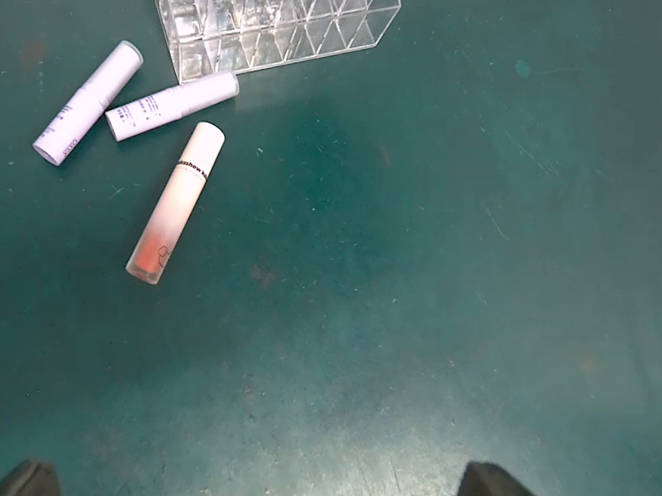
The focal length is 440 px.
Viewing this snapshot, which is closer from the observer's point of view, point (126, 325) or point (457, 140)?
point (126, 325)

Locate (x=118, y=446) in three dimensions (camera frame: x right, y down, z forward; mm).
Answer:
(-107, 93, 210)

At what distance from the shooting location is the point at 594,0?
15.80 inches

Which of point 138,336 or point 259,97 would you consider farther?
point 259,97

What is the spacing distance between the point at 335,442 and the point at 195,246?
0.127 meters

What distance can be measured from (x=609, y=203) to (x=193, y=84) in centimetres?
29.8

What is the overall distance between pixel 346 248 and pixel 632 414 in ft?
0.665

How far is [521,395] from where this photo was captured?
292 millimetres

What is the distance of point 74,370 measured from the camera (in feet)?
0.691

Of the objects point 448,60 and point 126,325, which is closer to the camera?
point 126,325

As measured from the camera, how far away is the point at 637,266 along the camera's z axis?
13.57 inches

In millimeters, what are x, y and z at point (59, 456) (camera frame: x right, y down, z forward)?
(-132, 95, 200)

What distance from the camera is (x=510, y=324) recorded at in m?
0.301

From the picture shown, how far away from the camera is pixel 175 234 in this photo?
23.3 cm

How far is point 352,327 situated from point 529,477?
128 millimetres

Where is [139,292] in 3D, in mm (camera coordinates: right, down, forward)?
(-105, 23, 230)

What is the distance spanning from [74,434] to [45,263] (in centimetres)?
8.4

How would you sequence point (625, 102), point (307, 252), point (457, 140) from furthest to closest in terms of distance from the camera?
1. point (625, 102)
2. point (457, 140)
3. point (307, 252)

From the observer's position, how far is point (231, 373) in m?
0.237

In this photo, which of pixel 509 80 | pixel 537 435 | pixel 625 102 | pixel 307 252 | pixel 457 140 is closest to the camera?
pixel 307 252

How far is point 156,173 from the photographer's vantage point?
248 mm

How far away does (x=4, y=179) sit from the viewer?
21.8 cm

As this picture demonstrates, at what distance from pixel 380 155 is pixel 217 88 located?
0.369 ft
